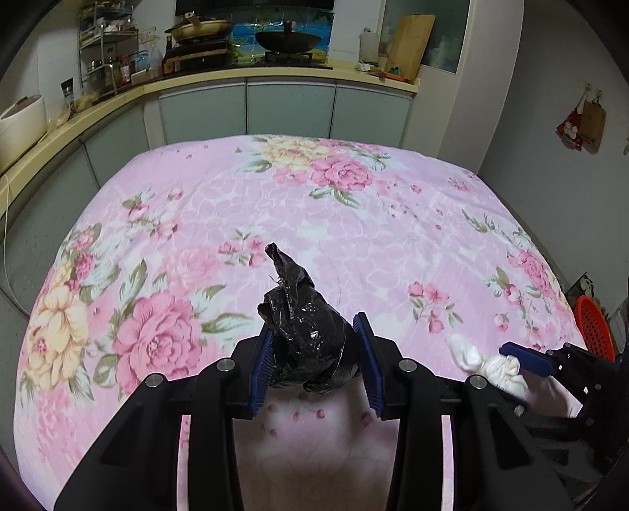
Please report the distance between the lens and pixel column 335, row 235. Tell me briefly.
Close to 22.0 cm.

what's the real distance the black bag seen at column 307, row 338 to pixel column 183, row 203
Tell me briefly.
Close to 21.4 cm.

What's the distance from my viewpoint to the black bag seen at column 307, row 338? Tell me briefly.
About 8.7 cm from the camera.

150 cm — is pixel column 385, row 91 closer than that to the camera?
Yes

